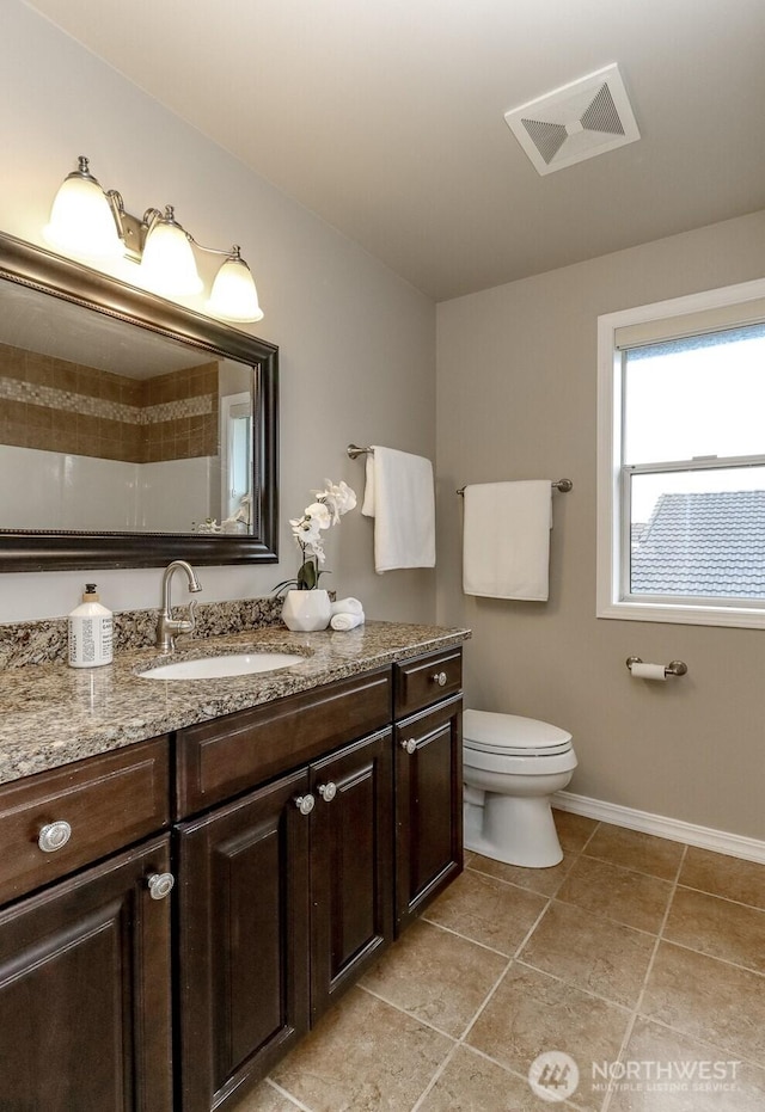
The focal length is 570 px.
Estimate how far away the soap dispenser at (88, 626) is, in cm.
123.6
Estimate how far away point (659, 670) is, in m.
2.184
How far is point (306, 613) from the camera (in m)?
1.753
